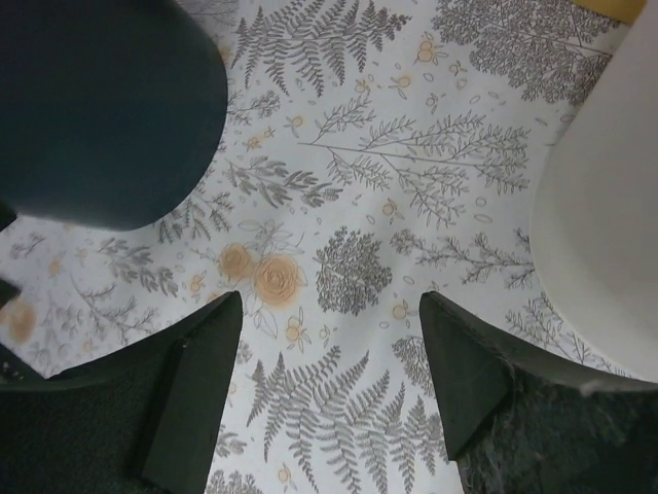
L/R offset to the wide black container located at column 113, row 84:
14.0cm left.
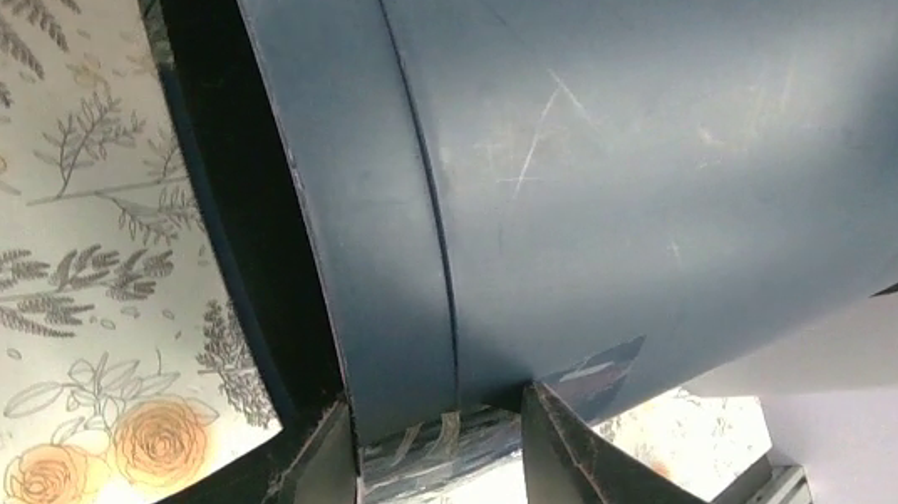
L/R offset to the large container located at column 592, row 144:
2.9cm right.
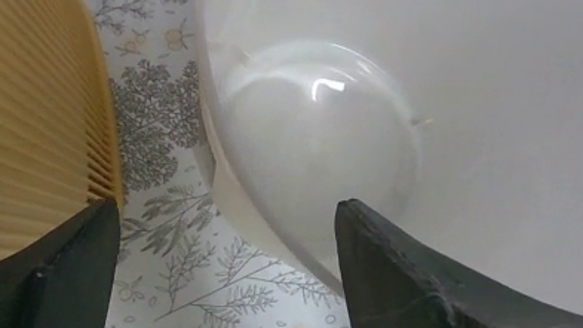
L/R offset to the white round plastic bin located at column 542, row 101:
14.0cm right.
